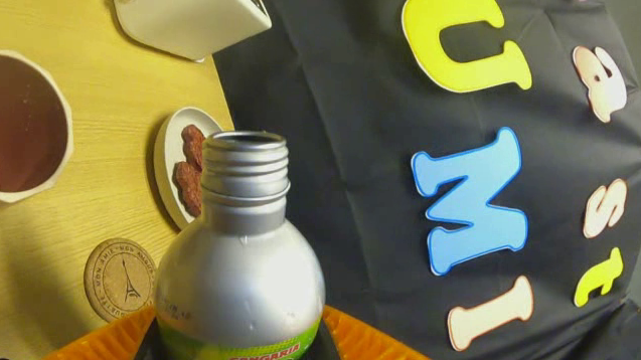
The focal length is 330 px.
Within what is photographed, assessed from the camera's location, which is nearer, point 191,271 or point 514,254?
point 191,271

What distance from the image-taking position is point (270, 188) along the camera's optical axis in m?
0.096

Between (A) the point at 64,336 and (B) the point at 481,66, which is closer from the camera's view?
(A) the point at 64,336

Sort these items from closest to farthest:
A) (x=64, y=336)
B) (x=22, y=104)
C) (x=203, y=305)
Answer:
(x=203, y=305), (x=22, y=104), (x=64, y=336)

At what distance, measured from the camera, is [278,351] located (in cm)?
9.8

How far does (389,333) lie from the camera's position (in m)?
0.776

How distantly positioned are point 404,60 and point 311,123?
273mm

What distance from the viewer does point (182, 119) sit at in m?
0.413

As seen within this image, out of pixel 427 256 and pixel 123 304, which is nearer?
pixel 123 304

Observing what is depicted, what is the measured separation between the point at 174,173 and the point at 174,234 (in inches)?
3.24

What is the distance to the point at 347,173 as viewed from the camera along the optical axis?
729mm

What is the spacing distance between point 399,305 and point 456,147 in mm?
452

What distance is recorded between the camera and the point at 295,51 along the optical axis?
695mm

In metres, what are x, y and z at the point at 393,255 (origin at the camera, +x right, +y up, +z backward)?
(0.179, -0.201, -0.750)

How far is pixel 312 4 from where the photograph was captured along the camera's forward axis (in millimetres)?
678

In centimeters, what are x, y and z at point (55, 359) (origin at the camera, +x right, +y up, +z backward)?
(-8.2, -7.1, -6.6)

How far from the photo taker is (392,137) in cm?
71.6

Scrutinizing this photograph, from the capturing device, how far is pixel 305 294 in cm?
10.4

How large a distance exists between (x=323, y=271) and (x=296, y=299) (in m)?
0.690

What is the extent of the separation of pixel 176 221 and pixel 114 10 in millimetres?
367

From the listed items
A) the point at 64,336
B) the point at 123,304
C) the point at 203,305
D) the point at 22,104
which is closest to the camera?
the point at 203,305

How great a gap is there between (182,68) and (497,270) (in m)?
0.890

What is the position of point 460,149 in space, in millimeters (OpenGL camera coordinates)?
(327, 78, -713)
